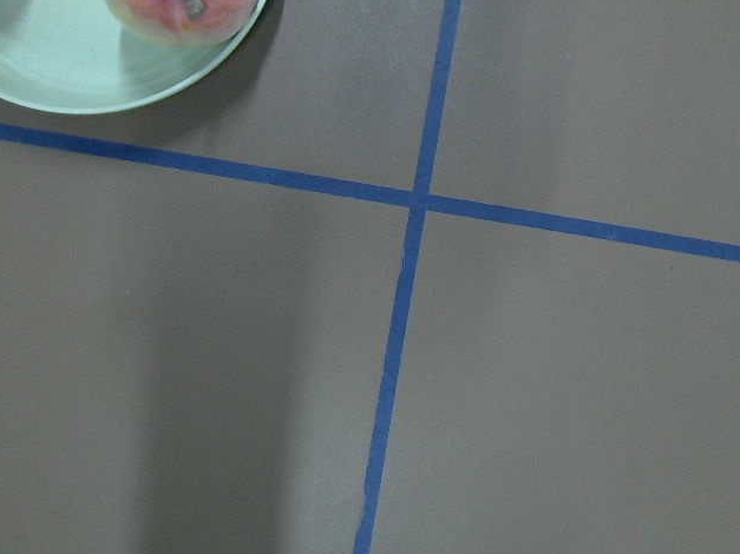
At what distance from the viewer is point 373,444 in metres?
0.342

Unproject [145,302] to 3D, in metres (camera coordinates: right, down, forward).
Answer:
(-0.139, 0.016, 0.337)

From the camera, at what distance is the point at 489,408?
0.344 metres

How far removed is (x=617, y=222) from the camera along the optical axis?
347 mm

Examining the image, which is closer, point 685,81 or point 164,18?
point 164,18

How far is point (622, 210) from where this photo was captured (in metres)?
0.347

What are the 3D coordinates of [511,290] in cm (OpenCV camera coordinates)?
(9.0, 0.9, 34.5)

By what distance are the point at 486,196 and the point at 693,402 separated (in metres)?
0.188

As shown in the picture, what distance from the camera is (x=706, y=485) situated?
34.8cm

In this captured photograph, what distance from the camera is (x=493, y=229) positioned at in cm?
34.4

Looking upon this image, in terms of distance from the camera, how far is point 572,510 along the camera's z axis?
0.346 metres

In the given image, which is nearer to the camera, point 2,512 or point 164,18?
point 164,18

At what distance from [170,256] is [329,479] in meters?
0.171

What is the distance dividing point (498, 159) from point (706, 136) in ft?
0.445

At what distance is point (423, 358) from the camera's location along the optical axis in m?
0.343

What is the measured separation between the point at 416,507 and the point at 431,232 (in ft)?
0.569

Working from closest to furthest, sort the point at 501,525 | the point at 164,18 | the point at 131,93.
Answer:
the point at 164,18 < the point at 131,93 < the point at 501,525

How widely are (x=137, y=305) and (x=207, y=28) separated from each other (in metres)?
0.168

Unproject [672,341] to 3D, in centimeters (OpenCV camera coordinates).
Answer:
(19.3, 4.1, 34.7)

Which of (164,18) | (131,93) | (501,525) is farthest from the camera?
(501,525)

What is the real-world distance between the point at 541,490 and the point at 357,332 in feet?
0.506

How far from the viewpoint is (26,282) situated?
1.100 feet

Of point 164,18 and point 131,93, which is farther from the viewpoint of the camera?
point 131,93
